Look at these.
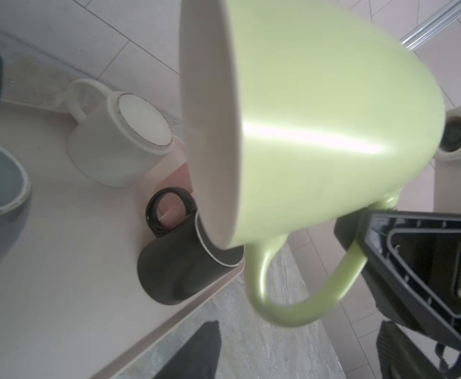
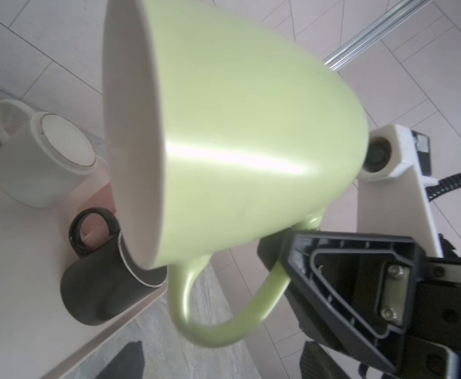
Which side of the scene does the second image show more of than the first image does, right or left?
right
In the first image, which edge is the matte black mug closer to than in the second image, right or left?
right
